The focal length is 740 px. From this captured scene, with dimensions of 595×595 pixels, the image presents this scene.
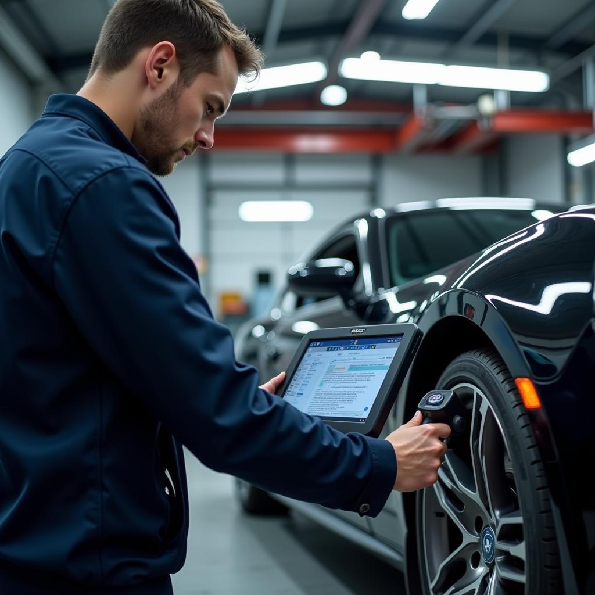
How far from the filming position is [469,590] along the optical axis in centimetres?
156

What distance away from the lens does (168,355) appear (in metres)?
1.00

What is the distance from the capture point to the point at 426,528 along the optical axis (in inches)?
69.4

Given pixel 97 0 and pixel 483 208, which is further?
pixel 97 0

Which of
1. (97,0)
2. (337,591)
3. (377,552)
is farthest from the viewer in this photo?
(97,0)

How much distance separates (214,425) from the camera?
1024 mm

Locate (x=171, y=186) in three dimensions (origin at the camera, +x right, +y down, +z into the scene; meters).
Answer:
(-2.36, -2.08, 13.91)

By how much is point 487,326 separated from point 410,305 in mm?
573

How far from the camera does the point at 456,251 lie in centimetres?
273

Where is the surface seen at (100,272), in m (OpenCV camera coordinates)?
(-0.26, -0.03, 0.98)

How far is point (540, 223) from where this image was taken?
155 centimetres

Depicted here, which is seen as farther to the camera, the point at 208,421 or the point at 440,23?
the point at 440,23

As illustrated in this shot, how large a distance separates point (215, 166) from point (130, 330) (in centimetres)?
1346

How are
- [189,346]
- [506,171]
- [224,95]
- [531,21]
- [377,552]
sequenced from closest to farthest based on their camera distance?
[189,346], [224,95], [377,552], [531,21], [506,171]

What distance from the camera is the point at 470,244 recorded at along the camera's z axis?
8.93 ft

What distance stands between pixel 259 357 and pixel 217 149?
33.6ft

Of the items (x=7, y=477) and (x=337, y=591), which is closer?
(x=7, y=477)

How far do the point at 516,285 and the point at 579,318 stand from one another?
0.62 feet

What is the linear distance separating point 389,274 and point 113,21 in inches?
61.6

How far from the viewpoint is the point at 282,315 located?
3.88 meters

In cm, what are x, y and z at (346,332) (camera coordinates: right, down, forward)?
(11, 8, 169)

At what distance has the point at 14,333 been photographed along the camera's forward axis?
105cm

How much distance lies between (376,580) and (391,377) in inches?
61.1
